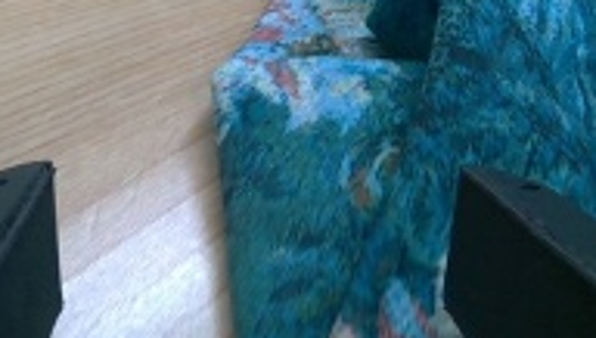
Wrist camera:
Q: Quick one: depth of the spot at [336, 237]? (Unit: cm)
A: about 12.7cm
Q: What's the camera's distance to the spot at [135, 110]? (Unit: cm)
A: about 15.1cm
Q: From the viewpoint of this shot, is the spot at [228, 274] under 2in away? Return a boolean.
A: false
